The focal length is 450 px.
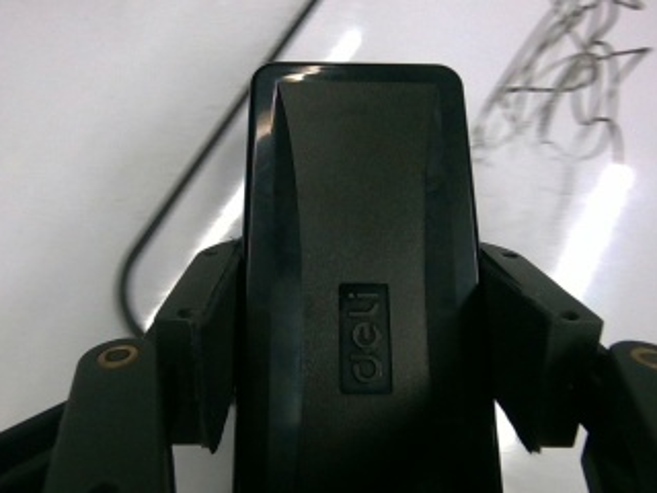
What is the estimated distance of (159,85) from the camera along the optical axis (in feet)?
0.46

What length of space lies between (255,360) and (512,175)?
0.305ft

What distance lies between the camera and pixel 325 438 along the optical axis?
73mm

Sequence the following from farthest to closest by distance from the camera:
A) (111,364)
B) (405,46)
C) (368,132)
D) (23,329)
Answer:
(405,46) > (23,329) > (368,132) > (111,364)

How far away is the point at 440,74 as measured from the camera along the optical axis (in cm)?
9.1

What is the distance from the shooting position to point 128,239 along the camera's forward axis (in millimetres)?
127

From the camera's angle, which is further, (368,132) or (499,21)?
(499,21)

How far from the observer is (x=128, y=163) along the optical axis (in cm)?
13.3

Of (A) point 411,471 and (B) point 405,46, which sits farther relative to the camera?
(B) point 405,46

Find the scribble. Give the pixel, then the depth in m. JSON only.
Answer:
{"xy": [567, 93], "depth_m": 0.136}

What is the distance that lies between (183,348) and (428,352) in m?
0.04

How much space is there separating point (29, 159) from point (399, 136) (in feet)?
0.38

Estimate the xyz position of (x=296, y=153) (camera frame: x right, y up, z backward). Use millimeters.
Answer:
(-6, 18, -85)

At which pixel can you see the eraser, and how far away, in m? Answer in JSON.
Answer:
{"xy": [358, 206], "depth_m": 0.083}

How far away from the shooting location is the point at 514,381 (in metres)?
0.07

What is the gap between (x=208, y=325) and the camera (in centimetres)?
6.6

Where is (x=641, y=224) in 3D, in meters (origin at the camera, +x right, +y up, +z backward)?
(0.087, 0.006, -0.126)

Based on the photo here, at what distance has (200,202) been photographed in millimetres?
128

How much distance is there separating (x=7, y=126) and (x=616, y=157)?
0.607 ft
